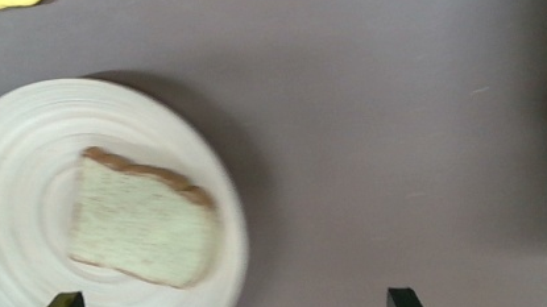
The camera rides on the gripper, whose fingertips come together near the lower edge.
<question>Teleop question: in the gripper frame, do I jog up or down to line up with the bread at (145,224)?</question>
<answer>down</answer>
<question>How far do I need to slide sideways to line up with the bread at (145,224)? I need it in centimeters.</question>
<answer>10.5 cm left</answer>
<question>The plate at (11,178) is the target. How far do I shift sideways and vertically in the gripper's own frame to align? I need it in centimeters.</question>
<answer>23.9 cm left, then 4.1 cm down</answer>
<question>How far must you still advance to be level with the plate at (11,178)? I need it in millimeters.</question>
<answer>approx. 329 mm</answer>
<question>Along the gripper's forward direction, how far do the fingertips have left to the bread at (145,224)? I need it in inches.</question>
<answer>approx. 12.3 in</answer>
